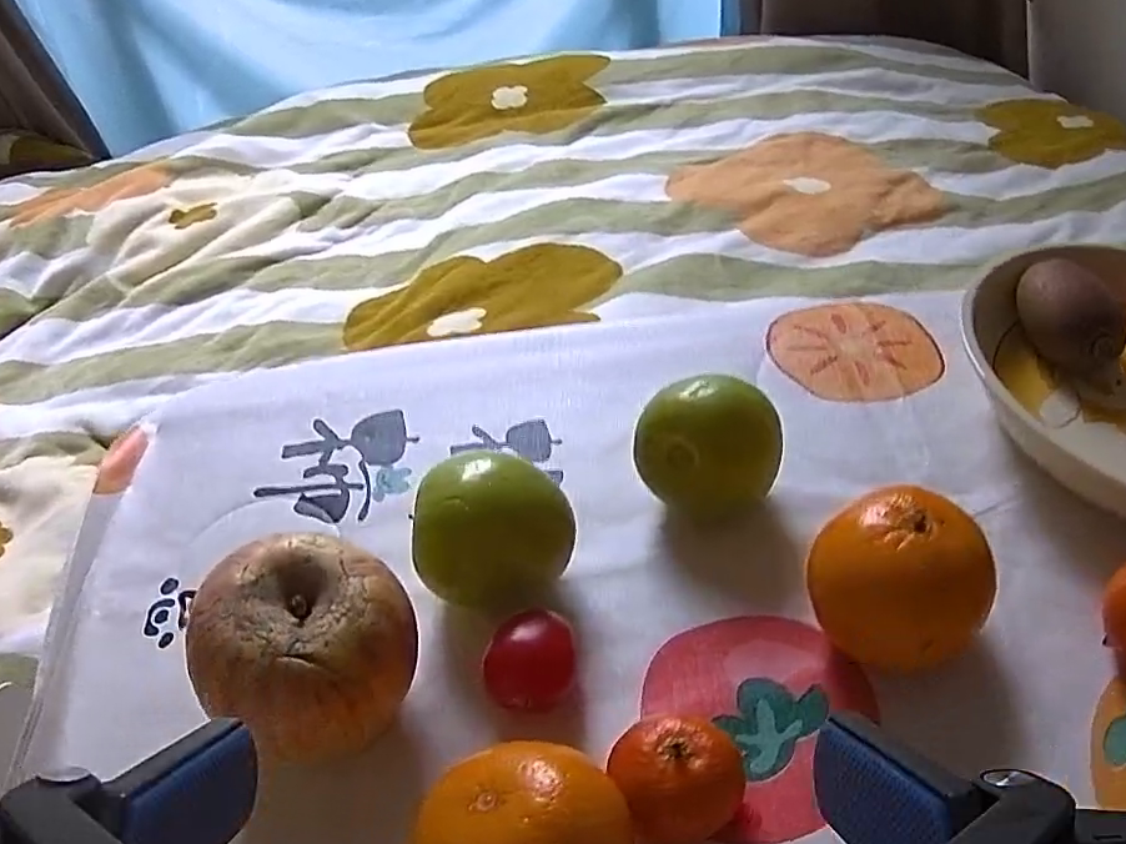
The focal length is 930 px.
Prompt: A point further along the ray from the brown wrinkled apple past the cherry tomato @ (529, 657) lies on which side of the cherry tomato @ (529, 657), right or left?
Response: right

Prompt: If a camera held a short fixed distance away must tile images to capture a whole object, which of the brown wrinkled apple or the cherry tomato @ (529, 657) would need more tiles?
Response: the brown wrinkled apple

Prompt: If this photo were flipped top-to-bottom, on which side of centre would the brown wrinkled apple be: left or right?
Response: left

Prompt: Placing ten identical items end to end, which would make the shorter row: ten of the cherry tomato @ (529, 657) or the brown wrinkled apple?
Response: the cherry tomato

